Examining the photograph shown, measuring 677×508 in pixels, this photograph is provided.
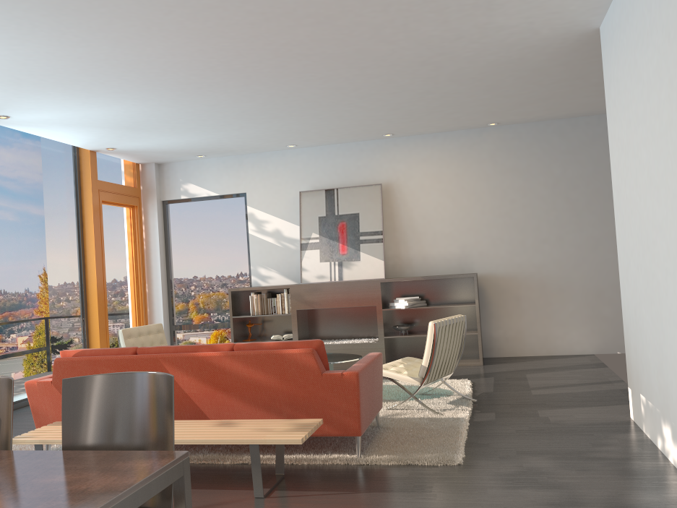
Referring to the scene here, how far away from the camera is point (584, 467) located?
3.98 meters

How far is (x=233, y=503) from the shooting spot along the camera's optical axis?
375cm

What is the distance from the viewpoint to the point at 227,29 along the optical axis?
4717 millimetres

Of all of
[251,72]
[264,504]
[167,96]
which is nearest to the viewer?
[264,504]

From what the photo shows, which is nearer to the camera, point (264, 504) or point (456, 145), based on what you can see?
point (264, 504)

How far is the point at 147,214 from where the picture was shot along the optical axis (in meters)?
9.82

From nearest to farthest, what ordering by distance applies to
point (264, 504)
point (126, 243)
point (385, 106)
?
1. point (264, 504)
2. point (385, 106)
3. point (126, 243)

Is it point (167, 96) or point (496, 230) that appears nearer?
point (167, 96)

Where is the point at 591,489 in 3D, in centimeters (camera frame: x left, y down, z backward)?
(-142, 132, -361)

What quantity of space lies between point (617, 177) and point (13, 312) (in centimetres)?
642

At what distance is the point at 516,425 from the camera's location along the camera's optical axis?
5.10m

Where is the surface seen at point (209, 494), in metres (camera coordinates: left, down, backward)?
(0.79, 1.47, -3.93)

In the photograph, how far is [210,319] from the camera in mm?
9788

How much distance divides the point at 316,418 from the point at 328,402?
0.15m

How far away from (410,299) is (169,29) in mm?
4897

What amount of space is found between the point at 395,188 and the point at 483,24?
4.23 meters

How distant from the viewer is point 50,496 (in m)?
1.87

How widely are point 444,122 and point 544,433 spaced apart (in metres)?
4.65

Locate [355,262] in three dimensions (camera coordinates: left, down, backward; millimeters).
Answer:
(-240, 120, -8863)

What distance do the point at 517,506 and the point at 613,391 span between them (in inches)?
125

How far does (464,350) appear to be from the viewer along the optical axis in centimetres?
869

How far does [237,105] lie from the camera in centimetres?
682
